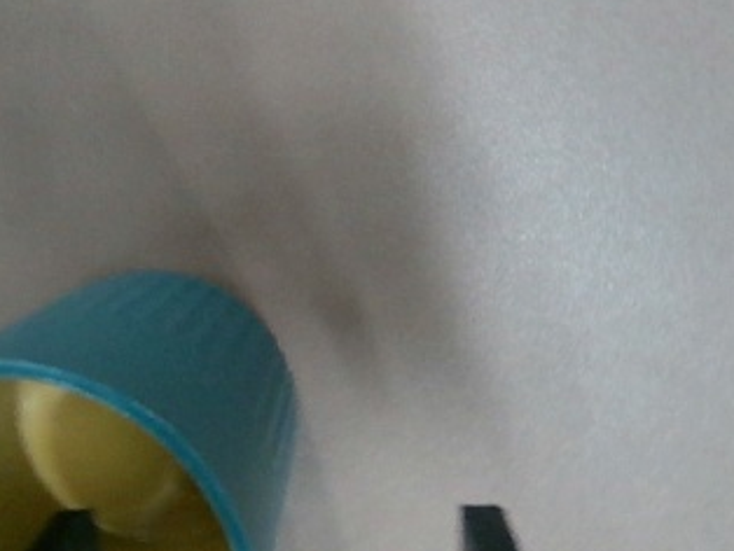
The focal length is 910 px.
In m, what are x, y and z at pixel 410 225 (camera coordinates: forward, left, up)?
(0.226, -0.011, 0.013)

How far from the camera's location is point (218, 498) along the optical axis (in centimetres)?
14.2

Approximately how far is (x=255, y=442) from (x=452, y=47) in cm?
10.7

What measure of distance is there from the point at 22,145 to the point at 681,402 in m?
0.178

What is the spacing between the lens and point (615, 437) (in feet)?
0.764

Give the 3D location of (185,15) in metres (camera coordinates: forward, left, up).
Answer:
(0.219, 0.045, 0.065)

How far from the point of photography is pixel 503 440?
23.4cm

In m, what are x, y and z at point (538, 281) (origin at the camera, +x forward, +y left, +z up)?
(0.227, -0.043, -0.001)

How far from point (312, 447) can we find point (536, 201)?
0.084 meters

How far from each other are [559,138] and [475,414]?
0.237ft

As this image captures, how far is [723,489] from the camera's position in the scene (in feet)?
0.769

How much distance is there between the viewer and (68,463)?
223 mm

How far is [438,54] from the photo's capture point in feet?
0.719

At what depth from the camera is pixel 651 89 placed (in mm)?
219

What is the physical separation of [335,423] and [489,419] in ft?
0.129

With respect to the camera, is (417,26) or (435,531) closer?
(417,26)

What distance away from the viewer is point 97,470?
0.224 meters

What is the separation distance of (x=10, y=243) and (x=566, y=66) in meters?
0.147

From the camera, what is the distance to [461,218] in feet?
0.739
